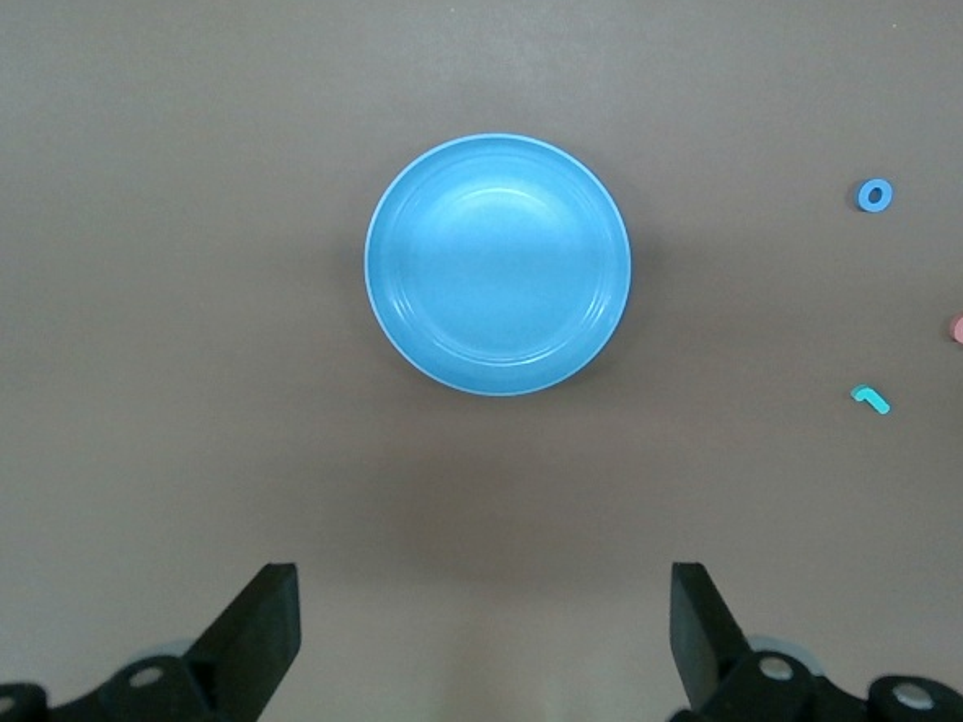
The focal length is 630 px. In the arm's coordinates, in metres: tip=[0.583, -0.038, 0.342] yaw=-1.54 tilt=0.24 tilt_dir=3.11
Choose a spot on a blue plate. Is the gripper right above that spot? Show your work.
Blue plate: pixel (497, 250)
Going straight down, the gripper lands at: (519, 274)
Offset right in the image ≈ -0.016 m
Offset up in the image ≈ 0.020 m
Image right, in the arm's axes = (cos(yaw), sin(yaw)) = (cos(-1.54), sin(-1.54)) = (0.031, -1.000)
Image up, in the arm's axes = (-sin(yaw), cos(yaw)) = (1.000, 0.031)
Move = offset right × image right + offset up × image up = -0.016 × (0.031, -1.000) + 0.020 × (1.000, 0.031) = (0.020, 0.017) m
New position = tip + move = (0.583, -0.038) + (0.020, 0.017) = (0.603, -0.021) m
Distance to move = √(0.020² + 0.017²) = 0.026 m
Lined up (within 0.02 m)? 0.026 ≥ 0.02, so no
